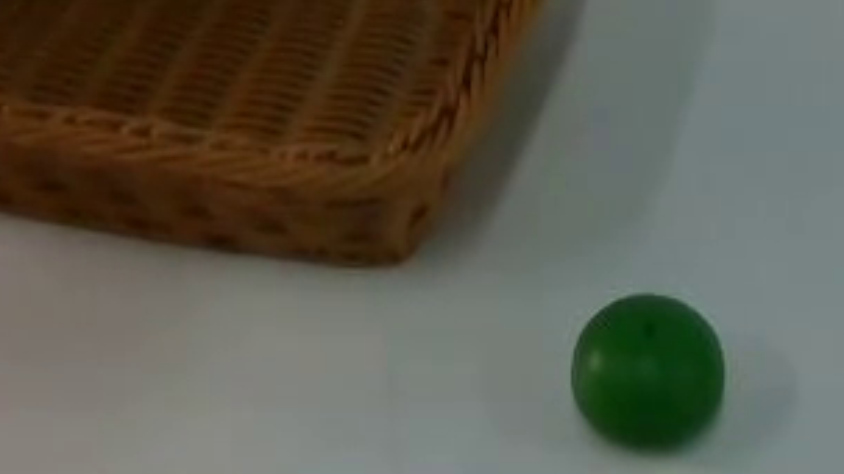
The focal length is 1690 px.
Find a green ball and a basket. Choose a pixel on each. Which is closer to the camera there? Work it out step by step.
Green ball: at (647, 363), depth ≈ 45.5 cm
Basket: at (215, 9), depth ≈ 60.3 cm
Compare the depths: 45.5 < 60.3
Answer: green ball
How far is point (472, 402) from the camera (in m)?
0.494
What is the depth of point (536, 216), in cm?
54.3
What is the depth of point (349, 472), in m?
0.481
